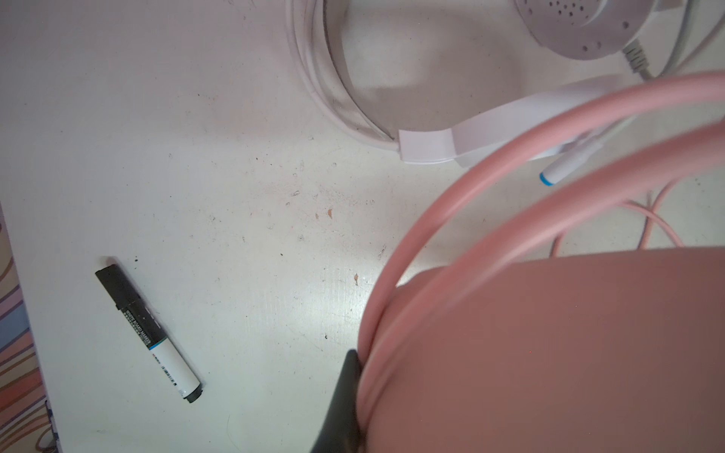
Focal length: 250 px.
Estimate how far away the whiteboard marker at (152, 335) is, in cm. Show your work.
Actual size ≈ 14.4 cm
Edges: (104, 268), (197, 398)
Size in the image = sqrt((197 - 104)^2 + (398 - 268)^2) = 160 px
Depth = focal length * actual size / size in the image = 250 * 14.4 / 160 = 22.5 cm
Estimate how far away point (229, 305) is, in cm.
24.8
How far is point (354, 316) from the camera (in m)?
0.249
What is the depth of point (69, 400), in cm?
26.6
